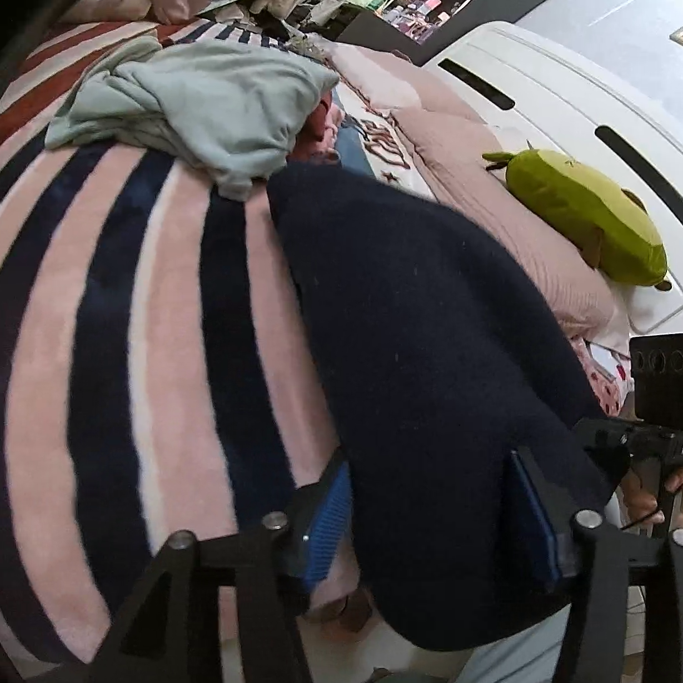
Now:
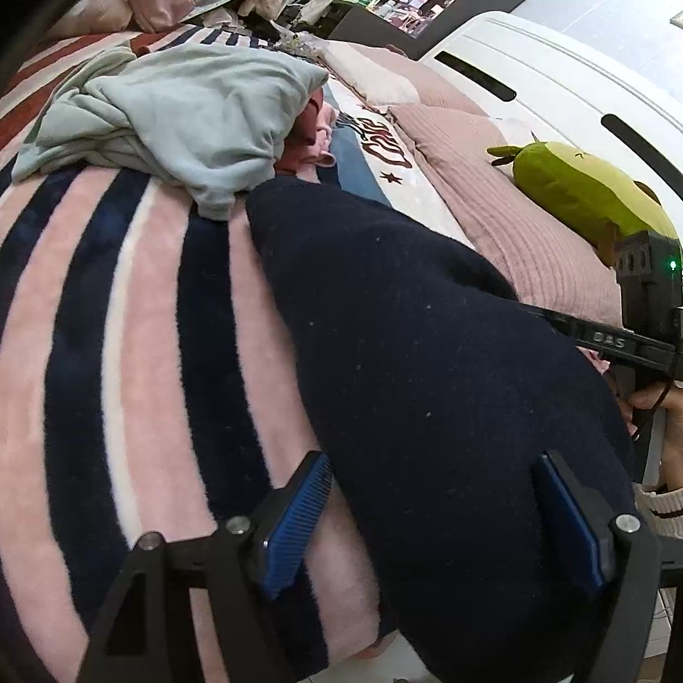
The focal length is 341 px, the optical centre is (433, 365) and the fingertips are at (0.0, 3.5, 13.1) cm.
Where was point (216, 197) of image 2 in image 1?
[236, 180]
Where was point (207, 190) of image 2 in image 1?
[229, 173]
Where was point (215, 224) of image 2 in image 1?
[234, 204]
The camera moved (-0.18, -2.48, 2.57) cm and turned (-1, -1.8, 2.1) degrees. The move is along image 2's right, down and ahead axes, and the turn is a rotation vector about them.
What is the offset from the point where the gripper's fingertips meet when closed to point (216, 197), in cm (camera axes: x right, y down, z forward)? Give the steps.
Same point in image 1: (236, 180)
Lens distortion: large, but it has little effect on this depth
Without the rotation = (236, 180) rotated by (1, 1.8, -2.1) degrees = (242, 183)
Disparity in x = 242 - 216 = 26 px
Pixels from centre = 242 - 433 = -191 px
Depth = (focal length * move right - pixels from centre * move ahead) / disparity = (341 * (-0.18) - (-191) * 2.57) / 26 = (-61.38 - (-490.87)) / 26 = 429.49 / 26 = 16.5 cm
Right of the camera ≈ -13.8 cm
Down from the camera ≈ -10.7 cm
Offset = (right, down, depth) - fingertips = (-13.8, -10.7, 16.5) - (0.0, 3.5, 13.1) = (-13.8, -14.2, 3.4) cm
Between the fingers? no
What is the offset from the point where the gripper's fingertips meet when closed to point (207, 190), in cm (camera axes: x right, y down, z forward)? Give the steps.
Same point in image 1: (229, 173)
Lens distortion: large, but it has little effect on this depth
Without the rotation = (229, 173) rotated by (1, 1.8, -2.1) degrees = (235, 176)
Disparity in x = 235 - 207 = 28 px
Pixels from centre = 235 - 433 = -198 px
Depth = (focal length * move right - pixels from centre * move ahead) / disparity = (341 * (-0.18) - (-198) * 2.57) / 28 = (-61.38 - (-508.86)) / 28 = 447.48 / 28 = 16.0 cm
Right of the camera ≈ -14.4 cm
Down from the camera ≈ -11.1 cm
Offset = (right, down, depth) - fingertips = (-14.4, -11.1, 16.0) - (0.0, 3.5, 13.1) = (-14.4, -14.6, 2.9) cm
Between the fingers? no
